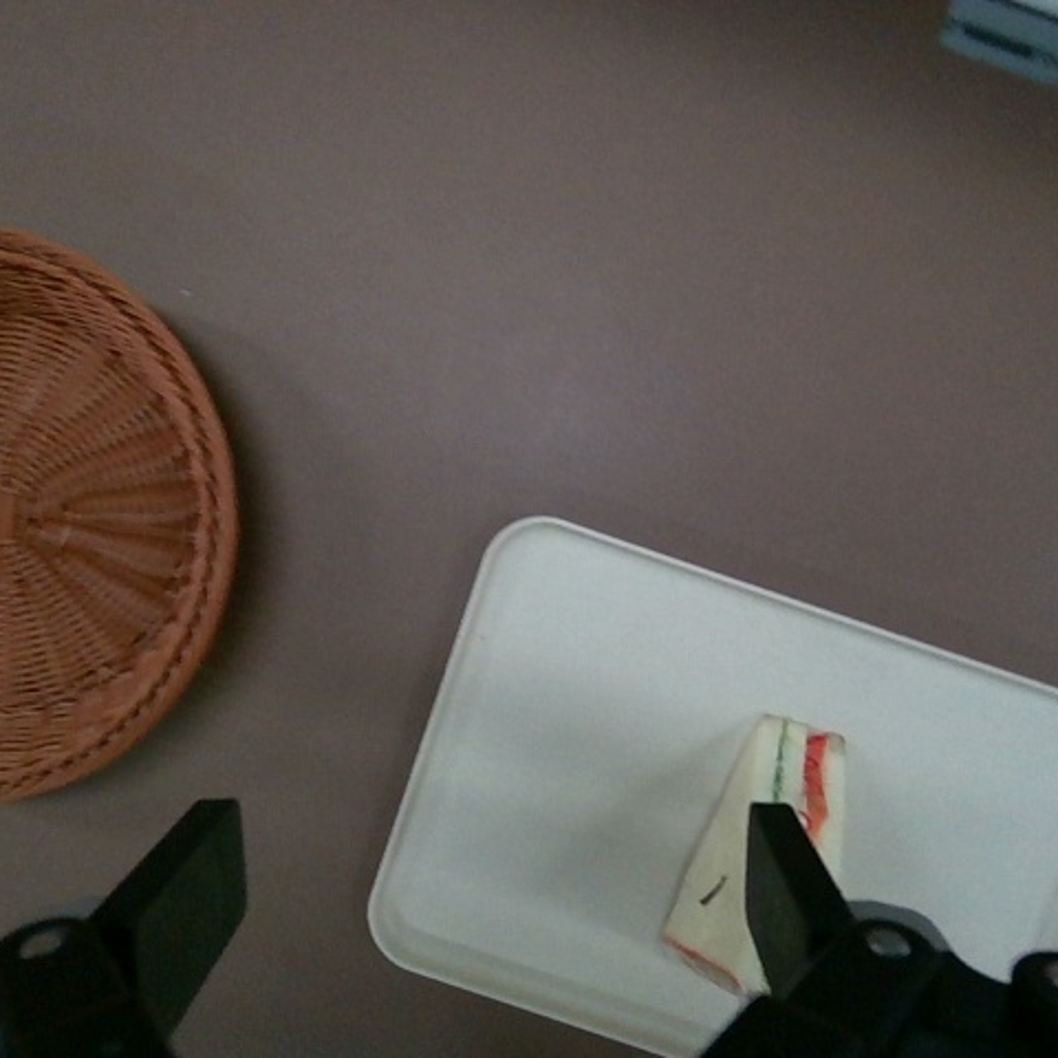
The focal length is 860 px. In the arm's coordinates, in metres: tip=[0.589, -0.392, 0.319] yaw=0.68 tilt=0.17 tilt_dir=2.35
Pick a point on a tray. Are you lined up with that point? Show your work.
Tray: pixel (583, 660)
Where the gripper would land: (551, 638)
Offset right in the image ≈ 0.017 m
Offset up in the image ≈ -0.012 m
Image right, in the arm's axes = (cos(yaw), sin(yaw)) = (cos(0.68), sin(0.68)) = (0.778, 0.629)
Image up, in the arm's axes = (-sin(yaw), cos(yaw)) = (-0.629, 0.778)
Move = offset right × image right + offset up × image up = 0.017 × (0.778, 0.629) + (-0.012) × (-0.629, 0.778) = (0.021, 0.001) m
Target = tip + move = (0.589, -0.392) + (0.021, 0.001) = (0.610, -0.391) m
Length of the move = √(0.021² + 0.001²) = 0.021 m
Lined up (within 0.02 m)? 0.021 ≥ 0.02, so no
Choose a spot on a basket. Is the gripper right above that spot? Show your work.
Basket: pixel (9, 505)
Where the gripper would land: (551, 638)
Offset right in the image ≈ -0.295 m
Offset up in the image ≈ 0.078 m
Image right, in the arm's axes = (cos(yaw), sin(yaw)) = (cos(0.68), sin(0.68)) = (0.778, 0.629)
Image up, in the arm's axes = (-sin(yaw), cos(yaw)) = (-0.629, 0.778)
Move = offset right × image right + offset up × image up = -0.295 × (0.778, 0.629) + 0.078 × (-0.629, 0.778) = (-0.279, -0.125) m
Target = tip + move = (0.589, -0.392) + (-0.279, -0.125) = (0.310, -0.517) m
Length of the move = √((-0.279)² + (-0.125)²) = 0.306 m
Lined up (within 0.02 m)? 0.306 ≥ 0.02, so no
